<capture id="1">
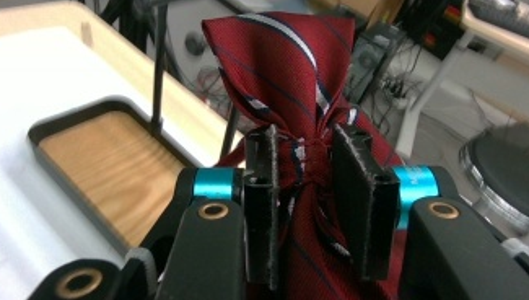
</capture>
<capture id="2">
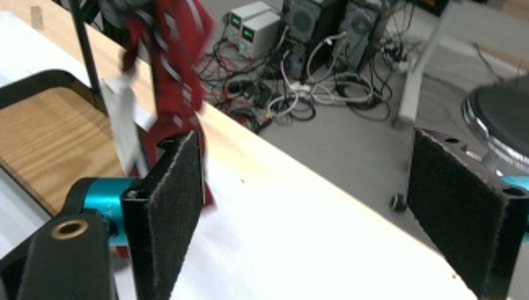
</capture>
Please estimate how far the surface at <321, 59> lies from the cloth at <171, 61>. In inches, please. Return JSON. {"result_in": 61.2}
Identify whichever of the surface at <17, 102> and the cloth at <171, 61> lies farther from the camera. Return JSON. {"result": "surface at <17, 102>"}
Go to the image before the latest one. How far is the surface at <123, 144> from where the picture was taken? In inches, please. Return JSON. {"result_in": 13.7}
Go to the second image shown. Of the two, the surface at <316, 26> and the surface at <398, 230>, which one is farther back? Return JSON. {"result": "surface at <316, 26>"}
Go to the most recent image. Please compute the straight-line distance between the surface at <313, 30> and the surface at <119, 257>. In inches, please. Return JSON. {"result_in": 52.4}
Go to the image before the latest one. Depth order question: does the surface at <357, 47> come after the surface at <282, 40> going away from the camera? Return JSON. {"result": true}
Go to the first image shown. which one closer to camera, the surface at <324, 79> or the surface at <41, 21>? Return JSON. {"result": "surface at <324, 79>"}
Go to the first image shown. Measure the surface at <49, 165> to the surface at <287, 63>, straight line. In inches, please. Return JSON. {"result_in": 10.2}
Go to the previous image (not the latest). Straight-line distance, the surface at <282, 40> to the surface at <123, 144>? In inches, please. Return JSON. {"result_in": 10.8}
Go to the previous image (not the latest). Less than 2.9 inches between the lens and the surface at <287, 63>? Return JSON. {"result": false}
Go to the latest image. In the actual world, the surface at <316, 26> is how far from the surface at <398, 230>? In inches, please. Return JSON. {"result_in": 48.4}
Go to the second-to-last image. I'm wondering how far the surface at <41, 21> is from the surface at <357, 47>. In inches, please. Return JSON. {"result_in": 52.9}
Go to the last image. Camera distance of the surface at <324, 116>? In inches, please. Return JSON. {"result_in": 57.7}
